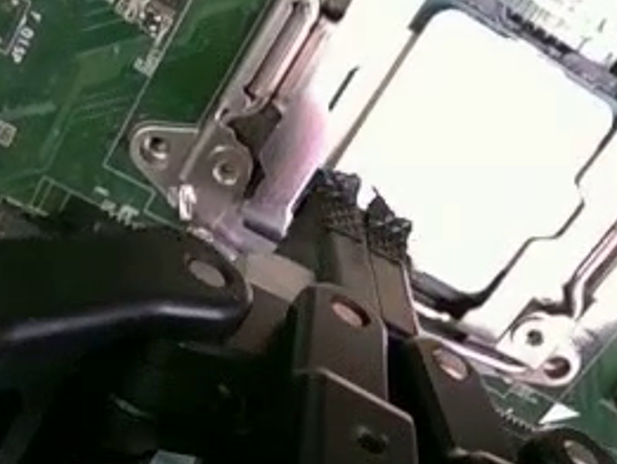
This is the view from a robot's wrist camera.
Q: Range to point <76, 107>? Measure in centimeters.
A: 17.0 cm.
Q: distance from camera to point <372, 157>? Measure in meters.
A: 0.168 m.
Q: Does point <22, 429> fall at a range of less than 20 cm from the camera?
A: Yep.
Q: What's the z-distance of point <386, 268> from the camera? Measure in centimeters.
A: 14.3 cm.
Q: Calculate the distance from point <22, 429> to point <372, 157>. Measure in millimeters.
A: 91 mm.
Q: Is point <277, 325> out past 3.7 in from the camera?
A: Yep.
